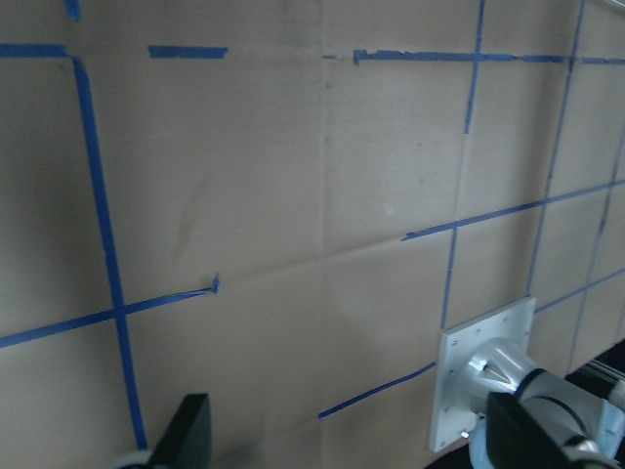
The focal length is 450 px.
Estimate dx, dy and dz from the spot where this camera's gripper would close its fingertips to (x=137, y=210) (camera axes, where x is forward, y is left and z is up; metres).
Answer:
(0.264, 0.180, 0.081)

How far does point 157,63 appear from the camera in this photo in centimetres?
39.7

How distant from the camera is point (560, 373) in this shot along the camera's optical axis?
1081 mm

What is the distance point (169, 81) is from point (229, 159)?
9.3 centimetres

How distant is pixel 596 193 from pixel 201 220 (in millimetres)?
825

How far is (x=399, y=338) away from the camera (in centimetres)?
70.1

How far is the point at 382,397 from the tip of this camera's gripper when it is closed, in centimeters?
60.3

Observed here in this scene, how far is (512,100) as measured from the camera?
0.680 m

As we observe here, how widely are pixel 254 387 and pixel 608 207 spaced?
33.34 inches

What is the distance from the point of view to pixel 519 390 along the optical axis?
0.738 m

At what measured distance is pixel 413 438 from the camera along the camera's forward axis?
0.809 meters

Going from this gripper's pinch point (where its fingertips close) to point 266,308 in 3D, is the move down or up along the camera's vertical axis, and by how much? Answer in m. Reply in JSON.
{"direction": "down", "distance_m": 0.030}

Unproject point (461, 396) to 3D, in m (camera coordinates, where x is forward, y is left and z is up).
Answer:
(0.832, -0.267, -0.299)

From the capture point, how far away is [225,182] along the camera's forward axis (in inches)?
18.30

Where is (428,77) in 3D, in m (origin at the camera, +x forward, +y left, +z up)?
(0.575, -0.142, 0.199)

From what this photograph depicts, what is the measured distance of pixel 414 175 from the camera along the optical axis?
0.614 m

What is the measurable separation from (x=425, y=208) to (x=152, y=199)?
0.378 metres

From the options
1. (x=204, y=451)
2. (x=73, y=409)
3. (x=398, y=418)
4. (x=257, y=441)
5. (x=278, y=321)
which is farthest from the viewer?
(x=398, y=418)

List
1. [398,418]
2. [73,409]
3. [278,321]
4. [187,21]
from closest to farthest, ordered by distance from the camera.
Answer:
[187,21]
[73,409]
[278,321]
[398,418]

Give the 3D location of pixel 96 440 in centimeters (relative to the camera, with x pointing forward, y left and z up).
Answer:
(47.1, 23.0, -21.6)

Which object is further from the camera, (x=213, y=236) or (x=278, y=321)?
(x=278, y=321)

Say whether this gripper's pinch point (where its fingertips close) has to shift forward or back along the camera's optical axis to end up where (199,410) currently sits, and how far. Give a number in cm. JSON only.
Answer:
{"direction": "back", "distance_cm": 2.8}

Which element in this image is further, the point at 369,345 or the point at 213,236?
the point at 369,345

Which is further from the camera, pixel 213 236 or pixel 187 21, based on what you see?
pixel 213 236

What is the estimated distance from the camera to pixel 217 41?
0.419 m

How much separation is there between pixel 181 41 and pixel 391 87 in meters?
0.256

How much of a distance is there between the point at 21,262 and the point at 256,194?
0.734ft
